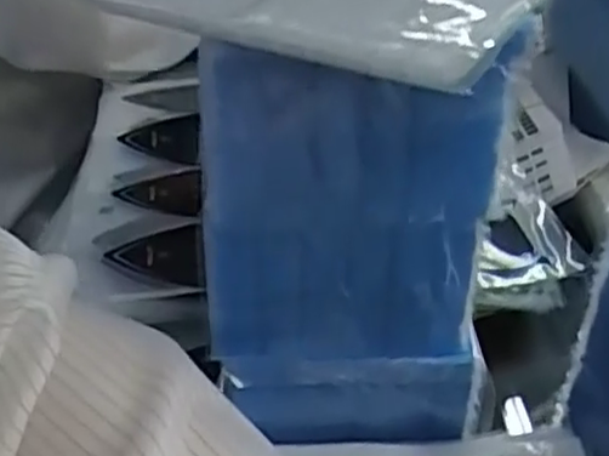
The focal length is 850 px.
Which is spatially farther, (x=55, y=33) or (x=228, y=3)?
(x=55, y=33)

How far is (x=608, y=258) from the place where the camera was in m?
0.378

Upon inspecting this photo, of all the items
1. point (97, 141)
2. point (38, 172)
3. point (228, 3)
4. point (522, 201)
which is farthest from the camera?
point (38, 172)

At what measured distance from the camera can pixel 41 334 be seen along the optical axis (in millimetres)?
270

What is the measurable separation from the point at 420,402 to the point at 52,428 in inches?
7.34

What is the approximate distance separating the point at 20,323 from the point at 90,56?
52.8 cm

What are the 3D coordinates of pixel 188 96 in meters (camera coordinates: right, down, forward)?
(-0.092, -0.104, 0.688)

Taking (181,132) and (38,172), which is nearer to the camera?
(181,132)

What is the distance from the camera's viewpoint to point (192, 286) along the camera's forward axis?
1.565 ft

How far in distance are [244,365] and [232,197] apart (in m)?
0.086

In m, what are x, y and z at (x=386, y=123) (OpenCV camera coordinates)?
(0.030, -0.038, 0.311)

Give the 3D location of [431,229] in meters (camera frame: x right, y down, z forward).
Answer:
(0.053, 0.001, 0.355)

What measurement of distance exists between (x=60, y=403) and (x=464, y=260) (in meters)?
0.176

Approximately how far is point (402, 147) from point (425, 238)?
2.02 inches

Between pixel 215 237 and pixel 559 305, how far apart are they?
9.62 inches

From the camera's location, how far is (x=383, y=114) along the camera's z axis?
305mm

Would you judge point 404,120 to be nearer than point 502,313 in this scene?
Yes

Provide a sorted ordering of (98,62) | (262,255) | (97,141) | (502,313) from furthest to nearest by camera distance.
(98,62)
(97,141)
(502,313)
(262,255)

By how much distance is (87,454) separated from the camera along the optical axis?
0.259m

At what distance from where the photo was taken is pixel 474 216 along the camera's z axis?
34.8cm

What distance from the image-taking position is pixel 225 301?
367 mm

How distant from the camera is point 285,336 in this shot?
384mm

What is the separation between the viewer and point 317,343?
1.265 ft
